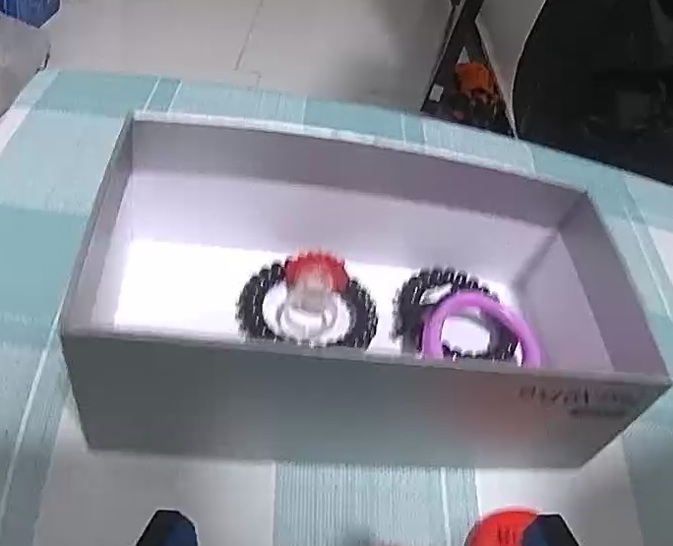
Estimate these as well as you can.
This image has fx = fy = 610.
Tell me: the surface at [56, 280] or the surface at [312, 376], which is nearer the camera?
the surface at [312, 376]
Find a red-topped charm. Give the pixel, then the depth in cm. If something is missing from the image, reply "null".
[315, 273], 22.7 cm
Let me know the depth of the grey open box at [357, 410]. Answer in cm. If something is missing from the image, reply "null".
approximately 16.5 cm
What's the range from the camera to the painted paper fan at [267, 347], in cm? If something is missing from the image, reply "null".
null
